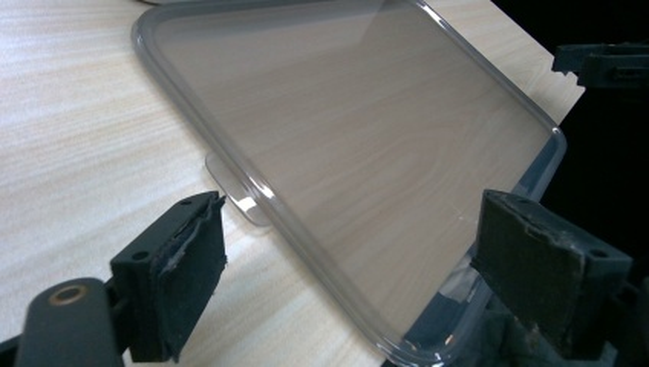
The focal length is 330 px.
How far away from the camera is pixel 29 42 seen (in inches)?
5.90

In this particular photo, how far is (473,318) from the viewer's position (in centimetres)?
16.9

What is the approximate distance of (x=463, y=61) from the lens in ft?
1.116

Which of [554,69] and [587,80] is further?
[554,69]

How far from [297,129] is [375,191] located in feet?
0.187

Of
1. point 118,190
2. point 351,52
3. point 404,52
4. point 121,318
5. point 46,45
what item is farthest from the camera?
point 404,52

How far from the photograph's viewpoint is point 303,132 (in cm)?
19.1

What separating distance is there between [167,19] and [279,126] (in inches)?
3.71

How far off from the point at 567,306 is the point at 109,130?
0.549ft

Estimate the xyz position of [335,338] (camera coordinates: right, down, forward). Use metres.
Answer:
(0.005, 0.064, 0.136)

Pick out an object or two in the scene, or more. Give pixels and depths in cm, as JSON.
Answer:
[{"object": "lid", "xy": [345, 115], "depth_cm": 21.4}]

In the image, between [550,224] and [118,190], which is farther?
[118,190]

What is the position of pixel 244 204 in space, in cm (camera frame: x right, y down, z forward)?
(-3.6, 0.9, 15.0)

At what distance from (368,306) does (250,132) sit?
104 millimetres

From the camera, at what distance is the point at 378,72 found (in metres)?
0.259

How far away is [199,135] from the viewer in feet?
0.527

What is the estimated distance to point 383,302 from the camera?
6.03 inches

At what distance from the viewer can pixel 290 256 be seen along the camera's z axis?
0.480 ft
